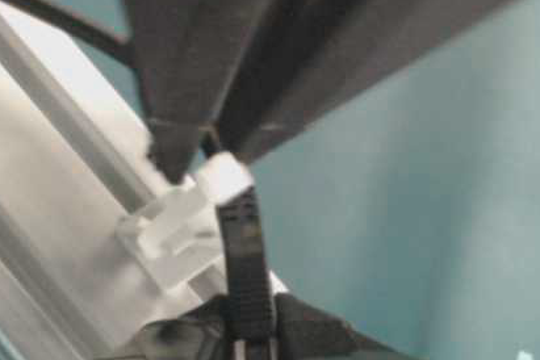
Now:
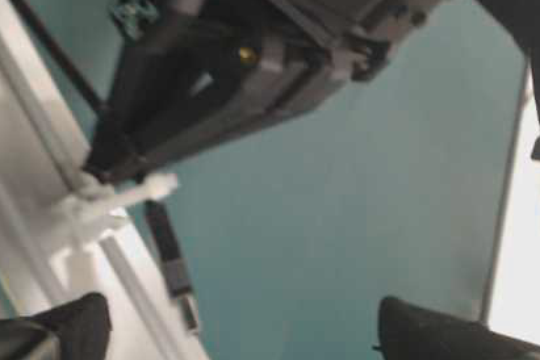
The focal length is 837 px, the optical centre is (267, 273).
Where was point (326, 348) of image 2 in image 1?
out of view
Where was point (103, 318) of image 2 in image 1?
on the gripper
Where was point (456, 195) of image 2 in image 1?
out of view
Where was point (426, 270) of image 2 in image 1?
out of view
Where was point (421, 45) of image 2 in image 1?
out of view
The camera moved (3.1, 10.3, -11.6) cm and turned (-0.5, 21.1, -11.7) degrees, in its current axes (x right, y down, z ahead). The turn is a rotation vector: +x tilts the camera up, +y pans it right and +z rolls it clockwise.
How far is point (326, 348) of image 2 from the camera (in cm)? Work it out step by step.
In image 1: out of view, so can't triangulate
Depth by eye: about 39.7 cm
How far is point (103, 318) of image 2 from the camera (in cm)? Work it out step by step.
In image 1: it moves with the camera, so can't triangulate
Depth by eye: about 15.7 cm
